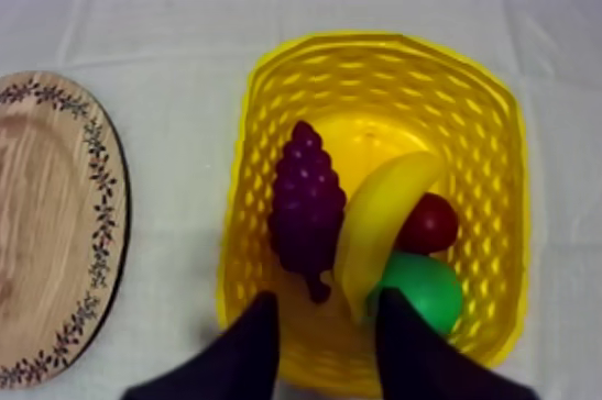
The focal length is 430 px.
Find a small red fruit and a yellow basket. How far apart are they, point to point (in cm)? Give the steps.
Small red fruit: at (428, 231), depth: about 28.1 cm
Yellow basket: at (395, 98), depth: about 32.4 cm
Difference across the image: about 10.2 cm
Depth difference = 32.4 - 28.1 = 4.3 cm
Straight-line distance = sqrt(difference across the image^2 + depth difference^2) = sqrt(10.2^2 + 4.3^2) = 11.1 cm
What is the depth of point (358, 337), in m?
0.30
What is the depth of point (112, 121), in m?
0.33
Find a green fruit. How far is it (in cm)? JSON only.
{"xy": [426, 280], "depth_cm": 27.3}
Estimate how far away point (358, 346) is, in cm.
29.4
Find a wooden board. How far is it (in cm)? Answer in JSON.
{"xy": [45, 197], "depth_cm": 30.8}
